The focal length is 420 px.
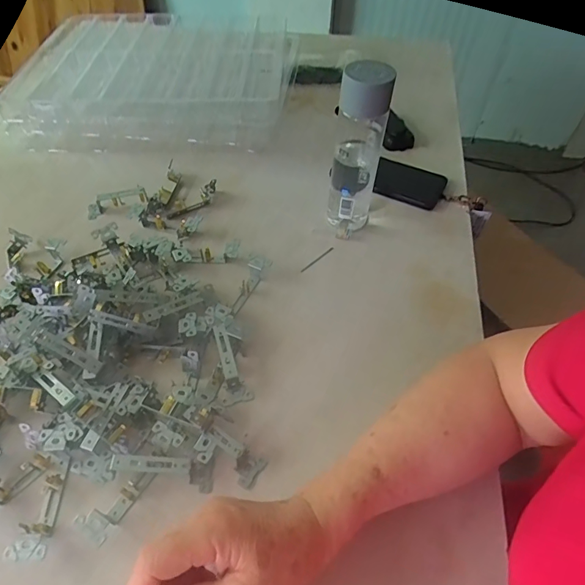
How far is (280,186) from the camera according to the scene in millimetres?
652

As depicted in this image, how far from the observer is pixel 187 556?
0.263 metres

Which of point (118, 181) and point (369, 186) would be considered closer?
point (369, 186)

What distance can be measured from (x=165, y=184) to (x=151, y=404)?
36.4cm

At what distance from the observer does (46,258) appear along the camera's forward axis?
0.541 meters

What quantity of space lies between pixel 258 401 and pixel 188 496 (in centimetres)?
11.0

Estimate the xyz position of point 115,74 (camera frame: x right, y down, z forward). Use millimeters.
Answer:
(-293, -359, 691)

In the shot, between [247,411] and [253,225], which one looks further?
[253,225]

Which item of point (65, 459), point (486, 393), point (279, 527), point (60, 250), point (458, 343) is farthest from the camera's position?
point (60, 250)

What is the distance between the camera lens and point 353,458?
33.7cm

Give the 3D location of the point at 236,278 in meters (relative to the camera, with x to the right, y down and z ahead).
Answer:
(-0.072, -0.018, 0.537)

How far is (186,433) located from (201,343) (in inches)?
4.06

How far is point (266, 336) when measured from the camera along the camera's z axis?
1.554 feet

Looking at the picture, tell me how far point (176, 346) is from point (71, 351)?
0.349 feet

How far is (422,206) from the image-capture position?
62.5 cm

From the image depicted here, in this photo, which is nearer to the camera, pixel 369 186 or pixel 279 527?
pixel 279 527

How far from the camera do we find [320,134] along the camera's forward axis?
0.701m

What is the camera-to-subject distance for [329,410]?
1.362 ft

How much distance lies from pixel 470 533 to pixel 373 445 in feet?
0.389

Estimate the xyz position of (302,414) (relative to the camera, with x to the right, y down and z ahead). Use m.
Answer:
(0.010, 0.124, 0.420)

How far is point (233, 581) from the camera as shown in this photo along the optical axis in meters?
0.261

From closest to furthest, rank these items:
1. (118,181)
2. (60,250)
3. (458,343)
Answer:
(458,343) < (60,250) < (118,181)

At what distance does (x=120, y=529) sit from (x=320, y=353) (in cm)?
25.1
